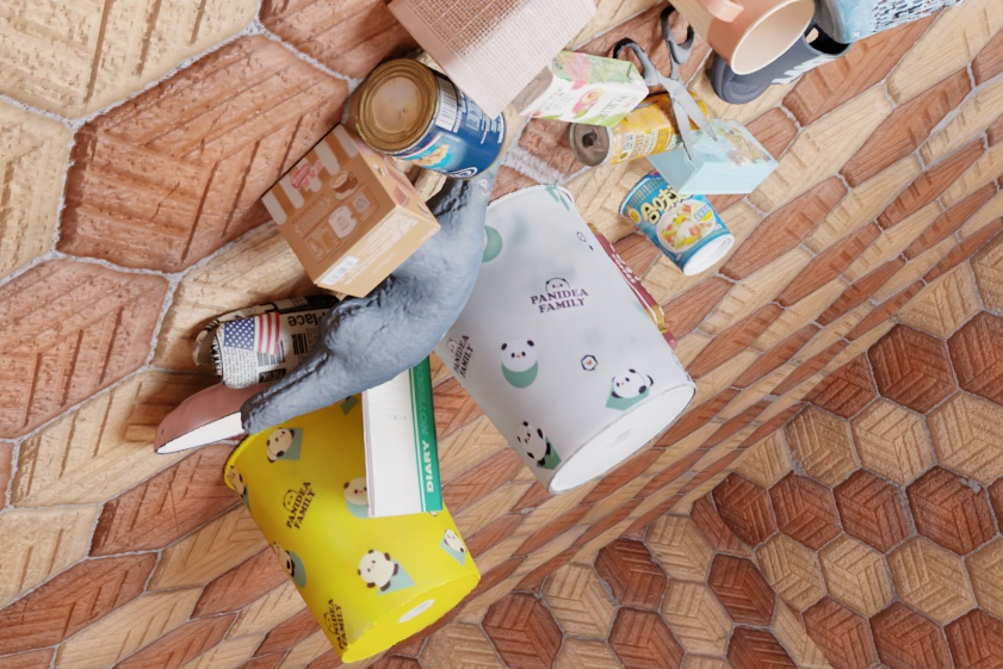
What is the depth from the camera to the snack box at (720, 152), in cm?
121.3
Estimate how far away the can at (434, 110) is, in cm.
85.8
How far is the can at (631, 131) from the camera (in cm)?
108.6
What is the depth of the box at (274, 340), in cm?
101.9
